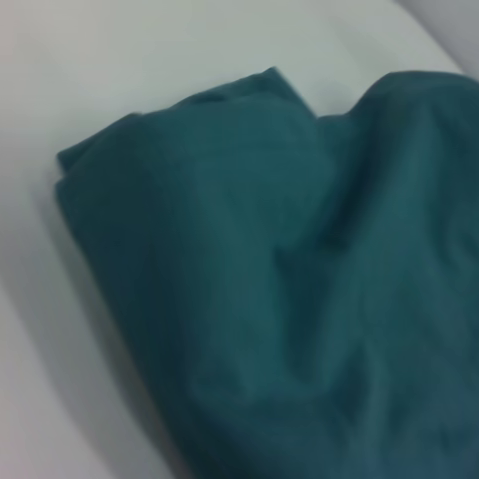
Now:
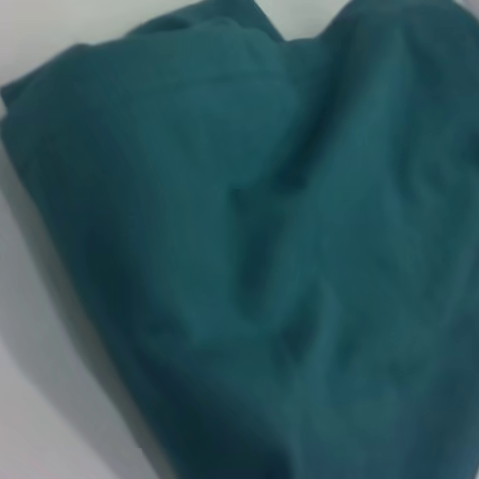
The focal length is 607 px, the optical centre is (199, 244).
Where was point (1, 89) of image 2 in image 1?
[59, 155]
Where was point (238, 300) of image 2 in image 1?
[287, 359]
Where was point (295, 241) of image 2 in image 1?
[340, 303]
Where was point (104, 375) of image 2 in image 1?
[153, 434]
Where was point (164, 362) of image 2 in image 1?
[216, 420]
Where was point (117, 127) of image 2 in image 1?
[172, 187]
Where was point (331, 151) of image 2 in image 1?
[370, 217]
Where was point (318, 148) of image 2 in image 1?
[358, 214]
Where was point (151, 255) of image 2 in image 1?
[204, 310]
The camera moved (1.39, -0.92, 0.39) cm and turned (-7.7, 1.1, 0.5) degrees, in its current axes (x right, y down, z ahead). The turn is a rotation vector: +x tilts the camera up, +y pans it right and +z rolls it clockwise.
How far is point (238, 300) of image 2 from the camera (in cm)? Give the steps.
Same point in image 1: (287, 359)
Lens distortion: small
With the camera's turn undone = (287, 359) rotated by (7.7, -1.1, -0.5) degrees = (274, 275)
Parallax in x = 274 - 238 = 36 px
Pixels from centre = 274 - 199 = 75 px
Depth = (focal length × move right - pixels from centre × move ahead) / parallax = (607 × 1.39 - 75 × 0.39) / 36 = (843.73 - 29.25) / 36 = 814.48 / 36 = 22.6 cm
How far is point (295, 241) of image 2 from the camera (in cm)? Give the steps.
Same point in image 1: (340, 303)
Lens distortion: small
With the camera's turn undone = (340, 303) rotated by (7.7, -1.1, -0.5) degrees = (327, 220)
Parallax in x = 327 - 295 = 32 px
Pixels from centre = 327 - 199 = 128 px
Depth = (focal length × move right - pixels from centre × move ahead) / parallax = (607 × 1.39 - 128 × 0.39) / 32 = (843.73 - 49.92) / 32 = 793.81 / 32 = 24.8 cm
